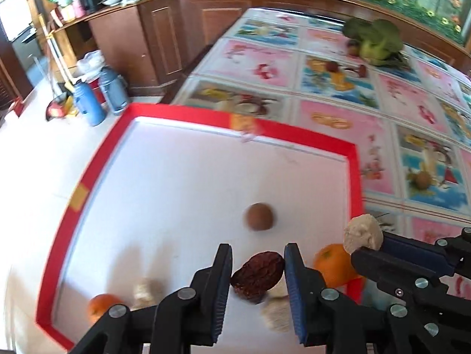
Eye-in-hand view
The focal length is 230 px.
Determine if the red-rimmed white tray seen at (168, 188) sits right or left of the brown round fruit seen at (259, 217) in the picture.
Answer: Left
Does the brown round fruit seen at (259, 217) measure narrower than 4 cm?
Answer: Yes
